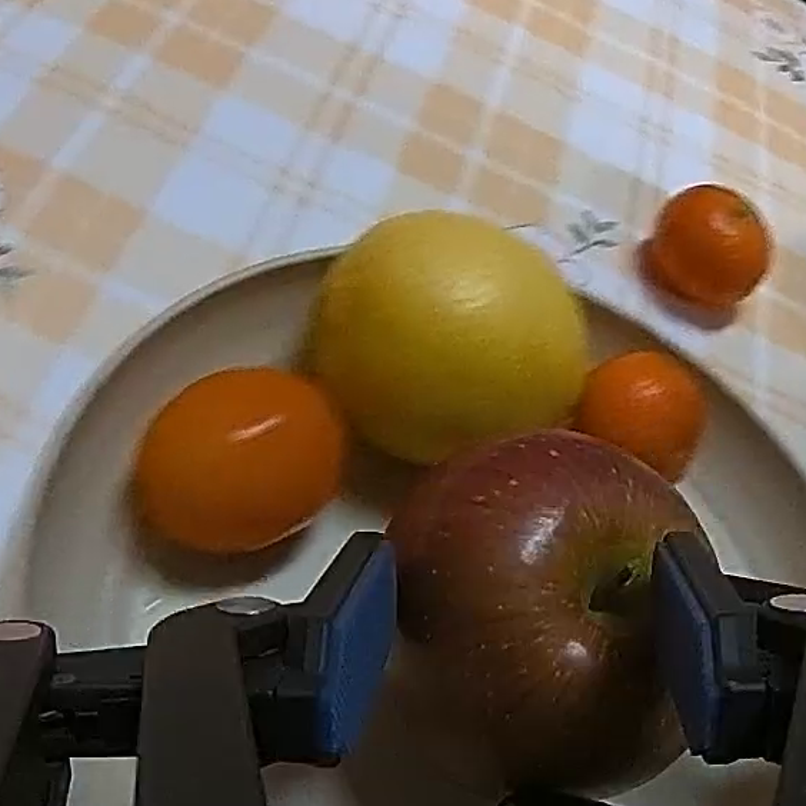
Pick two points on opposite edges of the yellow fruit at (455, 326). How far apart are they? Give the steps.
Real size ≈ 5.8 cm
Endpoints: (313, 372), (568, 290)
Size in pixels = √((568 − 313)² + (372 − 290)²) = 268 px
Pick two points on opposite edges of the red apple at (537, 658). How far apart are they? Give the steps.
Real size ≈ 5.5 cm
Endpoints: (533, 785), (545, 431)
Size in pixels = √((545 − 533)² + (785 − 431)²) = 354 px
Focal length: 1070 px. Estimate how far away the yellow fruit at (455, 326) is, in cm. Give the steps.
Depth = focal length × real size / size in pixels = 1070 × 5.8 / 268 = 23.2 cm
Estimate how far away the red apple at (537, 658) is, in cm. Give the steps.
Depth = focal length × real size / size in pixels = 1070 × 5.5 / 354 = 16.6 cm
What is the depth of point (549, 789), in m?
0.150
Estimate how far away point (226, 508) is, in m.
0.194
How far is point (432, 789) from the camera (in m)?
0.191
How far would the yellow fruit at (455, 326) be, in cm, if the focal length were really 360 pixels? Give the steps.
Depth = focal length × real size / size in pixels = 360 × 5.8 / 268 = 7.8 cm
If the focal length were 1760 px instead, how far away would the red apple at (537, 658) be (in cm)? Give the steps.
Depth = focal length × real size / size in pixels = 1760 × 5.5 / 354 = 27.3 cm
